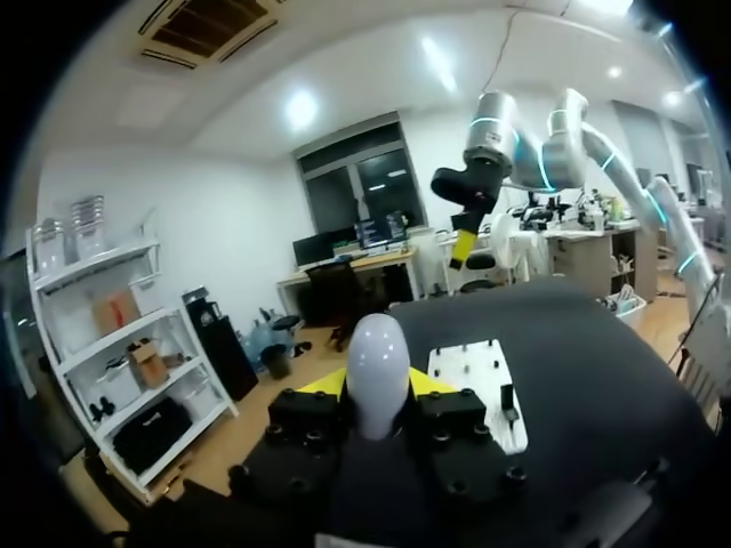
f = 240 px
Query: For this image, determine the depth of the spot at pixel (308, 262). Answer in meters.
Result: The camera is 2.996 meters from the spot at pixel (308, 262).
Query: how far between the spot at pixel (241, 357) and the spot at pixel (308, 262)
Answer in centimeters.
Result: ~152.8 centimeters
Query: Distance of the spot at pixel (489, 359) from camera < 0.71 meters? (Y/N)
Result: Y
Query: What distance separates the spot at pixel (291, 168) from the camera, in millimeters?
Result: Around 3193 millimeters.
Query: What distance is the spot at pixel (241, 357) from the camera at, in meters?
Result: 1.829 meters, roughly.
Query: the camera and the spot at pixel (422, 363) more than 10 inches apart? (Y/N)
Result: Y
